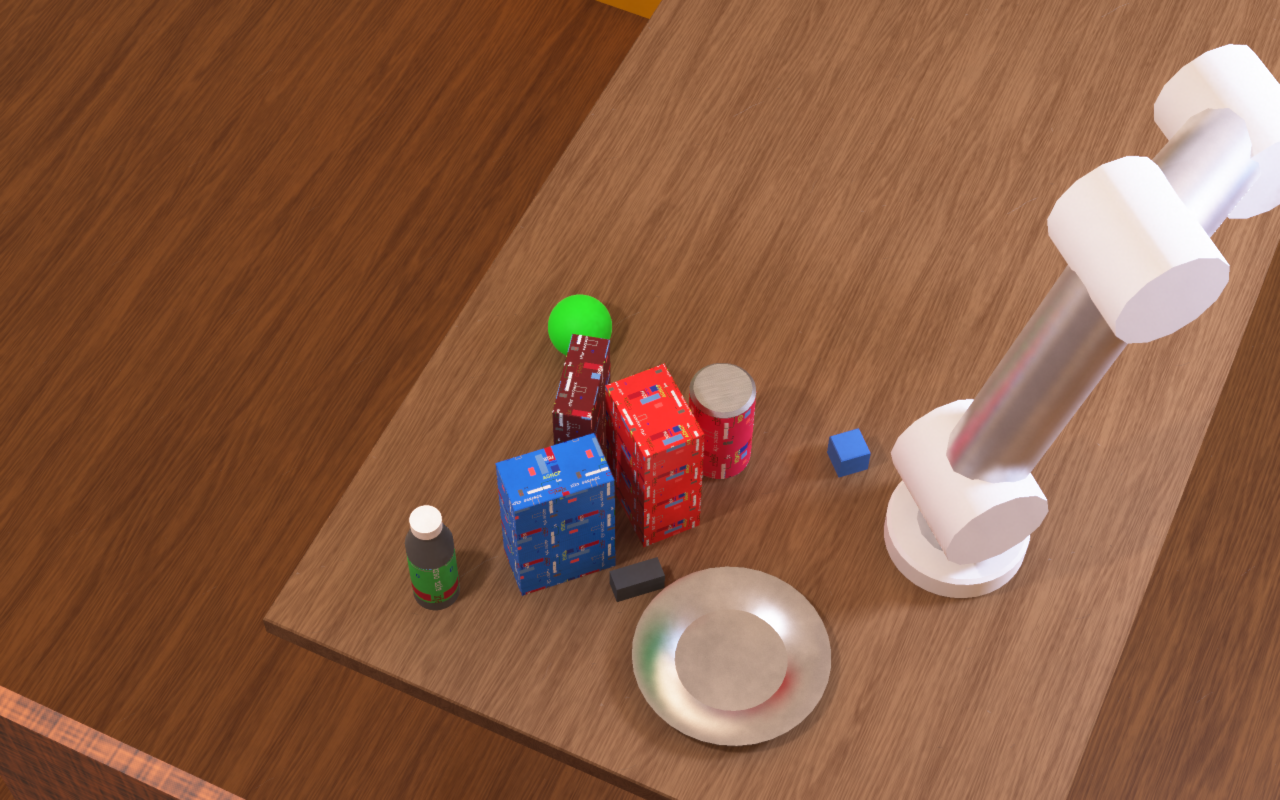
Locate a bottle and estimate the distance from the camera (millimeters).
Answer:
[431,560], 1980 millimeters

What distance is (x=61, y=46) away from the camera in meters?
3.709

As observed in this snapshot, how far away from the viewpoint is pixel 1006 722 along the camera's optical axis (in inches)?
78.57

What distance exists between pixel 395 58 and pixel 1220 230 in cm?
178.8

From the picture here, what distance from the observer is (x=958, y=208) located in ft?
7.702

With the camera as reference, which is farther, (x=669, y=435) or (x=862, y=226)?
(x=862, y=226)

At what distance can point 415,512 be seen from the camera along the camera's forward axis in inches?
77.31

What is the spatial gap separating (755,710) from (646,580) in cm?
16.8

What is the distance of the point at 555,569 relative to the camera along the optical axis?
205.0 centimetres

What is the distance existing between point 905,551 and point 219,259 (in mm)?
1724

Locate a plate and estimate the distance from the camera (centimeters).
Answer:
(731, 656), 202.9 centimeters

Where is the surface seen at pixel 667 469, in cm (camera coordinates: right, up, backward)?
(2.6, -6.6, -199.7)

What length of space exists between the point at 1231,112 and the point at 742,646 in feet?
2.221

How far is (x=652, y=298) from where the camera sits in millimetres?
2275

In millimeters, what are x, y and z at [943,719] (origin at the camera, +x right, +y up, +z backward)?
(290, -305, -1997)

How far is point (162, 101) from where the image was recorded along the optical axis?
3.637 m

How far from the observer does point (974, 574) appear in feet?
6.712

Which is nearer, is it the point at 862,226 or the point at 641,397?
the point at 641,397

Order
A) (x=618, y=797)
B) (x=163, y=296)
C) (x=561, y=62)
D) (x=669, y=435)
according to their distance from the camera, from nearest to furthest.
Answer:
(x=669, y=435)
(x=618, y=797)
(x=163, y=296)
(x=561, y=62)
